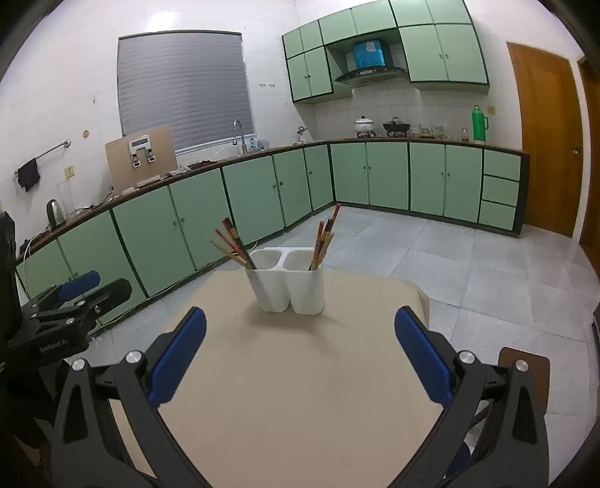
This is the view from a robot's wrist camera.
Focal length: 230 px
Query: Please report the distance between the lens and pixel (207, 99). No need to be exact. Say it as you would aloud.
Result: one hundred eighty centimetres
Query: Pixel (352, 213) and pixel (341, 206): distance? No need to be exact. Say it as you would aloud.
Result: twenty-nine centimetres
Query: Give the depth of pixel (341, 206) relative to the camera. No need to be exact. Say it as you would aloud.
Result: two hundred sixty-five centimetres
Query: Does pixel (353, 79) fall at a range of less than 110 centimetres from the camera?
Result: no
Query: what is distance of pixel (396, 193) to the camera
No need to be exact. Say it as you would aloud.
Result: two hundred fourteen centimetres
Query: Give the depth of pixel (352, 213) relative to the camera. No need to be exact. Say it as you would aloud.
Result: two hundred thirty-nine centimetres
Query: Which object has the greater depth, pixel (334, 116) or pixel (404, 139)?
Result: pixel (334, 116)
